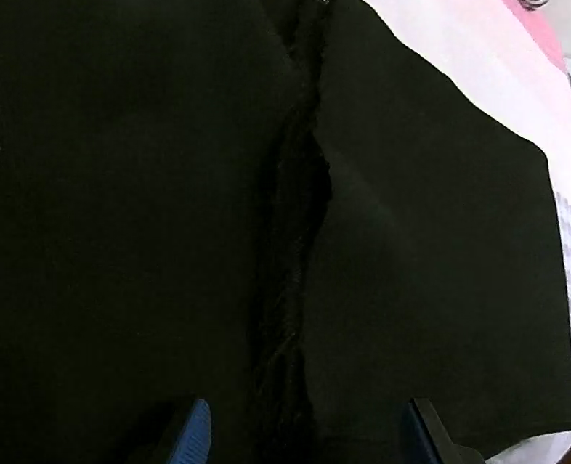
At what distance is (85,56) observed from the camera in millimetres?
114

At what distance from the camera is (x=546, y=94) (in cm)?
45.0

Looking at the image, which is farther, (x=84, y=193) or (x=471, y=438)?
(x=471, y=438)

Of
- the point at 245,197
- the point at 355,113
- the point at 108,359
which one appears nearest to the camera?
the point at 108,359

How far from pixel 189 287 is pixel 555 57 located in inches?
26.54

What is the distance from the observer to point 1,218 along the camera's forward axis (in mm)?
97

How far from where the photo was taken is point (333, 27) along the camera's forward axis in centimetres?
17.5

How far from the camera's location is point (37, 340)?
0.096m

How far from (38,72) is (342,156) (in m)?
0.107

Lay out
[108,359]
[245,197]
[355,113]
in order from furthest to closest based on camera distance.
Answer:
[355,113], [245,197], [108,359]

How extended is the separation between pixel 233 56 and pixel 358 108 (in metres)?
0.060

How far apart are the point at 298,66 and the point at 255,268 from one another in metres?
0.080

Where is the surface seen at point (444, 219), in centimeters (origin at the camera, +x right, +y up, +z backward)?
(7.7, 0.7, -20.8)

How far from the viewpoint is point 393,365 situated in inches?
6.30

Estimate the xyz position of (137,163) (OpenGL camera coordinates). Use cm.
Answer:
(-4.2, 2.0, -12.1)

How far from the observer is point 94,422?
99 mm

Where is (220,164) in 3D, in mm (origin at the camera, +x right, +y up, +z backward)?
(-20, 21, -137)

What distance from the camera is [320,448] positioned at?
13.0cm

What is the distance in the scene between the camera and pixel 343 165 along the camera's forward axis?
0.160 metres

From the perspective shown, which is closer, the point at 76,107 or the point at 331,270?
the point at 76,107

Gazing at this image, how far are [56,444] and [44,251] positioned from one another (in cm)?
4.9

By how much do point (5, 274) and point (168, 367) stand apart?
0.051m
